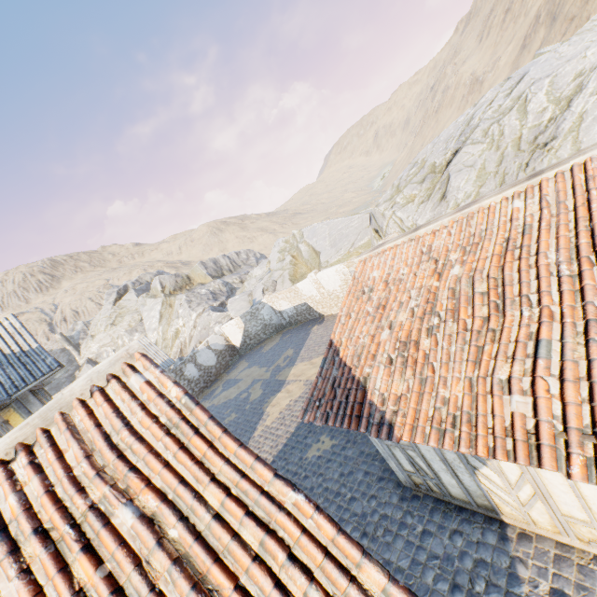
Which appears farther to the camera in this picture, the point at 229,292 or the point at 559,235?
the point at 229,292

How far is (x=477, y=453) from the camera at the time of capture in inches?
122

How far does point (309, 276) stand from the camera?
19953 mm

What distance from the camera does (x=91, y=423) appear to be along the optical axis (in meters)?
3.03

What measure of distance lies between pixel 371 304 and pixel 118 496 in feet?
16.4

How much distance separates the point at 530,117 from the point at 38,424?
668 inches

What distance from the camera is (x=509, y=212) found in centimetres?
478

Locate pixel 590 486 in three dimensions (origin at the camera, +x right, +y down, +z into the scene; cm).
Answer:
(355, 229, 364)

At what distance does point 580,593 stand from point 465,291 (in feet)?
14.0

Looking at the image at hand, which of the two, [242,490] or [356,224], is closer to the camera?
[242,490]

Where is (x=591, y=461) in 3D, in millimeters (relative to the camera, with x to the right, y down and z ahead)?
(2451, 1360, 2494)

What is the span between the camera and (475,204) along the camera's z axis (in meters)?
5.41

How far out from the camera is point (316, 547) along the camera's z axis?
2.29 meters

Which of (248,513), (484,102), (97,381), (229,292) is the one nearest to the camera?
(248,513)

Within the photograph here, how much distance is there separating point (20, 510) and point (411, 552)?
6.15 meters

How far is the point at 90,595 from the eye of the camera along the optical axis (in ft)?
7.09

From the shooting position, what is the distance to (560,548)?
4.44 metres

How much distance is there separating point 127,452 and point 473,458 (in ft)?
16.1

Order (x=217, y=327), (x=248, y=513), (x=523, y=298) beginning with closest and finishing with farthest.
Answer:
(x=248, y=513) → (x=523, y=298) → (x=217, y=327)

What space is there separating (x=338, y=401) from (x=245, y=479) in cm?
282

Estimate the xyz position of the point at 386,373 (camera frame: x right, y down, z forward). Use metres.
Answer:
(1.41, 1.20, 4.76)

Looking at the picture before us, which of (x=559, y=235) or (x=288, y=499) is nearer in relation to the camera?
(x=288, y=499)

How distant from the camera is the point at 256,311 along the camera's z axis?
2592 centimetres
